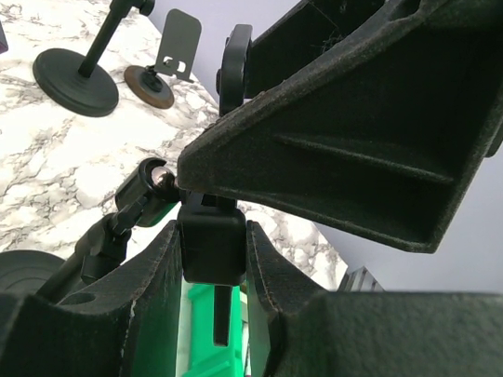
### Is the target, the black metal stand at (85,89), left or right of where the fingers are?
Left.

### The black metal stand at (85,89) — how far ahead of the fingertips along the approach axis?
Approximately 31 centimetres.

